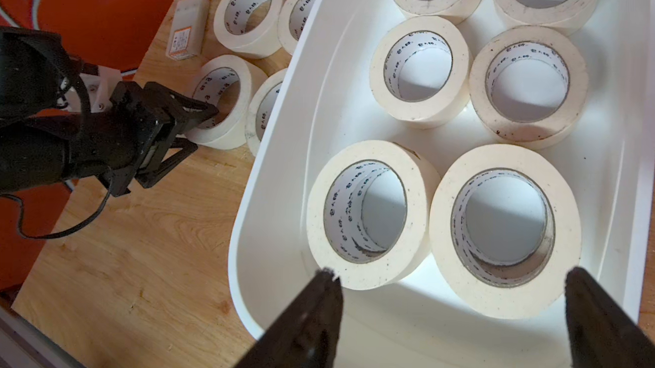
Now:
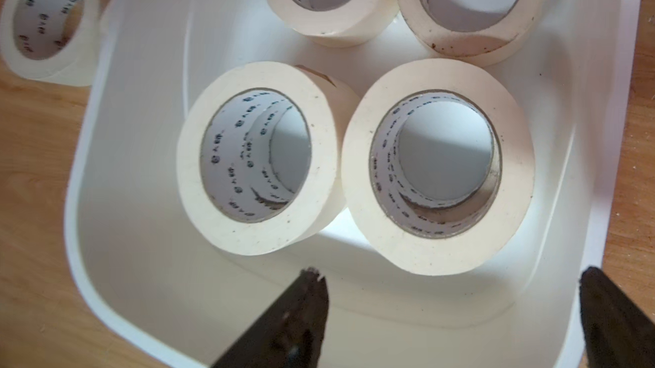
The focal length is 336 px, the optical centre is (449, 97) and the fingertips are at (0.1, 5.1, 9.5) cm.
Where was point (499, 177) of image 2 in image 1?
[553, 242]
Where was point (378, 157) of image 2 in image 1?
[456, 219]
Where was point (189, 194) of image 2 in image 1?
[314, 237]
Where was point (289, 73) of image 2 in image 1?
[393, 149]
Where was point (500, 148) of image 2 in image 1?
[553, 217]
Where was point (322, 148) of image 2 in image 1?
[415, 208]
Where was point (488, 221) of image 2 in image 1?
[543, 276]
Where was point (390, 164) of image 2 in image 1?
[462, 226]
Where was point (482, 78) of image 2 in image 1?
[538, 160]
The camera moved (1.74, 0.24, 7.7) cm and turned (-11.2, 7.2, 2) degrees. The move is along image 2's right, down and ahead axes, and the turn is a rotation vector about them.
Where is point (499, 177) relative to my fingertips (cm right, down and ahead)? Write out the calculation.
In image 1: (553, 242)
Lens distortion: small, but non-square pixels can throw off triangulation
Estimated depth ≈ 19.7 cm
Right of the camera ≈ 2.9 cm
Down from the camera ≈ 4.4 cm
Offset = (right, down, depth) − fingertips = (2.9, 4.4, 19.7) − (0.1, 5.1, 9.5) = (2.8, -0.7, 10.2) cm
Between the fingers? no
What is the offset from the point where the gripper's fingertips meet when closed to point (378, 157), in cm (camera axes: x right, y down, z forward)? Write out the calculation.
In image 1: (456, 219)
Lens distortion: small
With the camera's turn undone = (456, 219) rotated by (11.2, -7.2, -2) degrees = (417, 149)
Disparity in x = 417 − 378 = 39 px
Pixels from centre = 417 − 449 = -32 px
Depth = (focal length × move right − pixels from centre × move ahead) / disparity = (336 × 1.74 − (-32) × 7.7) / 39 = (584.64 − (-246.4)) / 39 = 831.04 / 39 = 21.3 cm
Right of the camera ≈ -4.5 cm
Down from the camera ≈ 3.6 cm
Offset = (right, down, depth) − fingertips = (-4.5, 3.6, 21.3) − (0.1, 5.1, 9.5) = (-4.6, -1.5, 11.8) cm
Between the fingers? no
